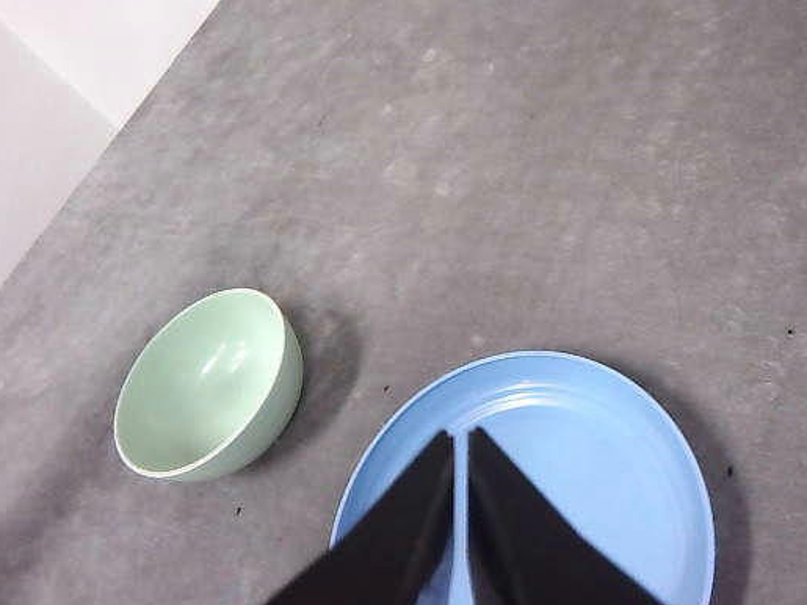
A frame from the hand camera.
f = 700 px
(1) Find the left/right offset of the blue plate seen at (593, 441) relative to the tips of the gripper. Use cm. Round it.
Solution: right 7
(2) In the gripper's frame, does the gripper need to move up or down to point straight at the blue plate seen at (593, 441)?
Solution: down
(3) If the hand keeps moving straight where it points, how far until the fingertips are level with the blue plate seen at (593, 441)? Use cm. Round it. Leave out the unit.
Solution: 21
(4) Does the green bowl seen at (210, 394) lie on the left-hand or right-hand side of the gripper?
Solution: left
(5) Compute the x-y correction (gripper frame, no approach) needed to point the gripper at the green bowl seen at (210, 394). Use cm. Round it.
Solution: left 18, down 19
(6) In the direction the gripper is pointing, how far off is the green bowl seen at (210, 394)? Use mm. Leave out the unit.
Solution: 356
